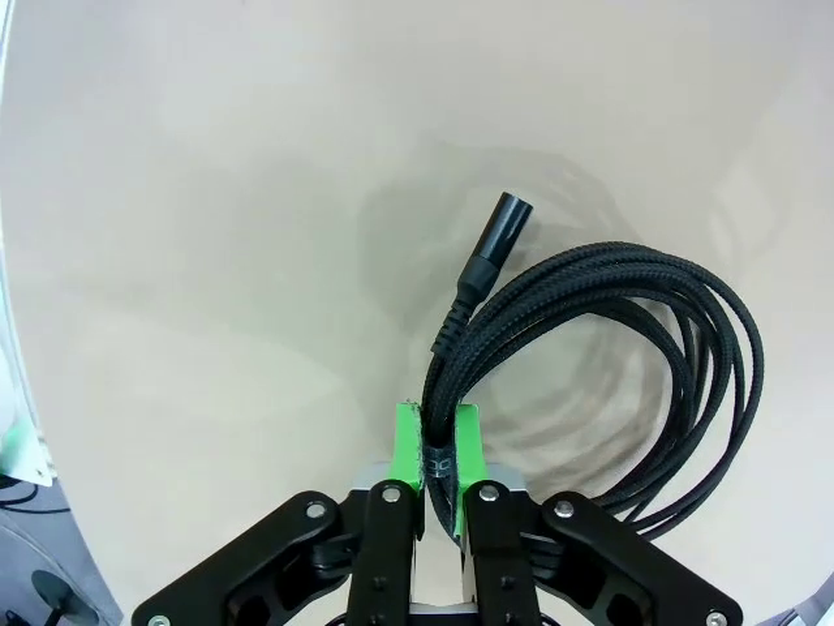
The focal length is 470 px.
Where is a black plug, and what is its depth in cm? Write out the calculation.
Pixel: (511, 214)
Edges: (438, 355), (518, 199)
Size in the image = sqrt((518 - 438)^2 + (355 - 199)^2) = 175 px
Actual size: about 5.1 cm
Depth = focal length * actual size / size in the image = 470 * 5.1 / 175 = 13.7 cm
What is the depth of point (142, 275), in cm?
16.1
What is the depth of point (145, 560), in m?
0.207
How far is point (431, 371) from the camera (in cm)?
14.2
